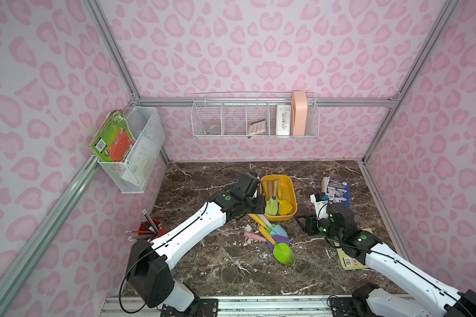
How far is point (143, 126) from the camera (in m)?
0.81
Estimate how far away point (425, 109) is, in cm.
85.4
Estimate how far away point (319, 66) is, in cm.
88.1
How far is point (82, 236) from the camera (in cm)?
68.5
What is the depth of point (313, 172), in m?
1.18
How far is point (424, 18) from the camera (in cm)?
75.1
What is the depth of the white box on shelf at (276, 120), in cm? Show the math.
True size ≈ 13.7 cm
Edges: (276, 104), (276, 135)
Apparent size = 135 − 104 = 31 px
Focal length ≈ 210 px
Depth = focal length × true size / apparent size = 210 × 13.7 / 31 = 92.8 cm
